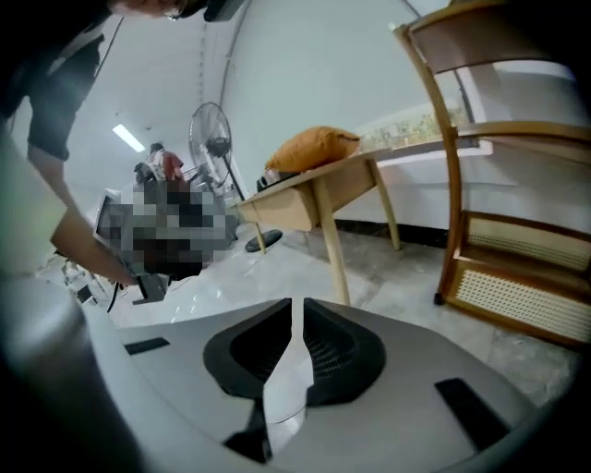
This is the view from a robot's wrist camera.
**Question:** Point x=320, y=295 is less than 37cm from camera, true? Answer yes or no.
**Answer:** No

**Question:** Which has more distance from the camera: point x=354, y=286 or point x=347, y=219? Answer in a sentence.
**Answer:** Point x=347, y=219 is further away.

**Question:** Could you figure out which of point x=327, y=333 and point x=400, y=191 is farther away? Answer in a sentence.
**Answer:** That would be point x=400, y=191.

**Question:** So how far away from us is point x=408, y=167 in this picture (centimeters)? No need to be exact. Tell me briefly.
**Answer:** Around 43cm.

